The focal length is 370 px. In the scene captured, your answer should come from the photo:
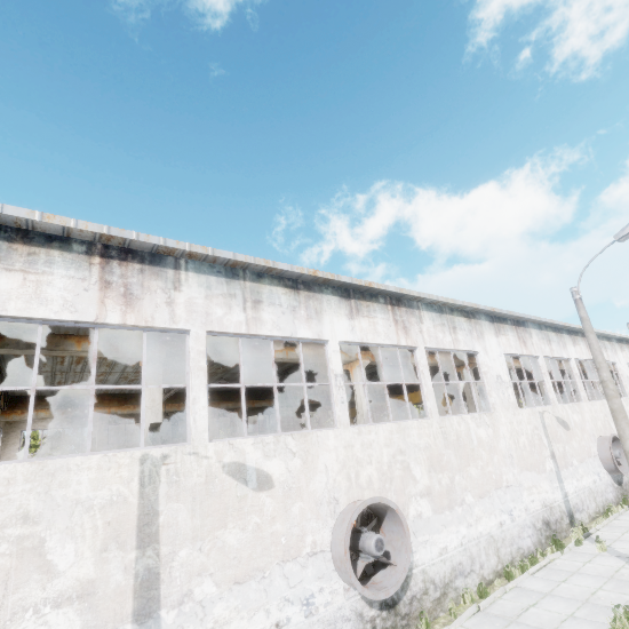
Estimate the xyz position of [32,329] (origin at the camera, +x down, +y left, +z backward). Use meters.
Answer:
(0.58, 9.61, -13.09)

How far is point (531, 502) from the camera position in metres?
13.9

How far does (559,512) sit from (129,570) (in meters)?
16.5

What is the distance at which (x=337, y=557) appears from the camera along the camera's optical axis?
28.0 ft

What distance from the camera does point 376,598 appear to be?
8223 millimetres

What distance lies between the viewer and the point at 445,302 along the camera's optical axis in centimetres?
1476

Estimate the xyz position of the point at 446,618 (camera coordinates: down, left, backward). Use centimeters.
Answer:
(848, -369, -964)

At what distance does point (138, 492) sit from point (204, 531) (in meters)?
1.55

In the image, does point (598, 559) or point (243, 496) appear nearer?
point (243, 496)

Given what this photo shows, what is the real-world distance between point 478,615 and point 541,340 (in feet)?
47.7

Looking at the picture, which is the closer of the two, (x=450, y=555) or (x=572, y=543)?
(x=450, y=555)

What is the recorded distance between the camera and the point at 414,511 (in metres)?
10.6

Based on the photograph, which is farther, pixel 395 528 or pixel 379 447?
pixel 379 447

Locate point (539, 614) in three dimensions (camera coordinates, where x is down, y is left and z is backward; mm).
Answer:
(7977, -5967, -9043)

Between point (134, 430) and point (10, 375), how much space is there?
13188 mm

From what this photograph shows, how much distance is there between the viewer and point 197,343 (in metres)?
8.85

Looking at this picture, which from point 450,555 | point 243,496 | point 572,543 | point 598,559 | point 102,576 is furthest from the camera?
point 572,543

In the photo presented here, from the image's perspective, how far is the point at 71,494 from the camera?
21.7 feet

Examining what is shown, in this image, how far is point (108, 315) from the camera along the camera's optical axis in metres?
8.03

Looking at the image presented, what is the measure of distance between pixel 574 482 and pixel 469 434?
26.1 ft

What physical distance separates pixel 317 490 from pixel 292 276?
5.96m

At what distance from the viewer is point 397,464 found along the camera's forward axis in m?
10.9

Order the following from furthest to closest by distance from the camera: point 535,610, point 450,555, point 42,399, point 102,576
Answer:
1. point 42,399
2. point 450,555
3. point 535,610
4. point 102,576
